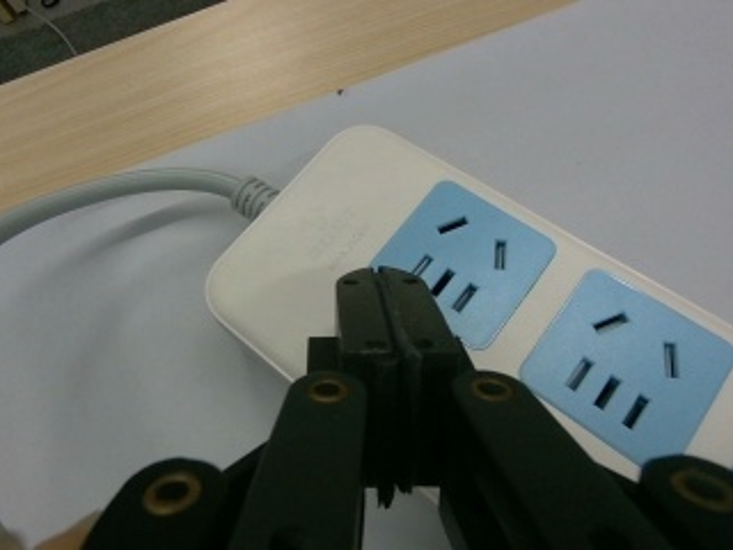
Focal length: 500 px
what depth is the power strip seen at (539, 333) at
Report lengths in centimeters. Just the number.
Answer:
11.3
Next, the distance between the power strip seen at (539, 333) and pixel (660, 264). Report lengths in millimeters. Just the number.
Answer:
61
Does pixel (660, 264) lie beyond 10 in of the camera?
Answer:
nope
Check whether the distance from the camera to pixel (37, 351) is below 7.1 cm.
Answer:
nope
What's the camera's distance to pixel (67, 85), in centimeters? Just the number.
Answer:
22.5
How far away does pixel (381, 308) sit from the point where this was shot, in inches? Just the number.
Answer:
3.5
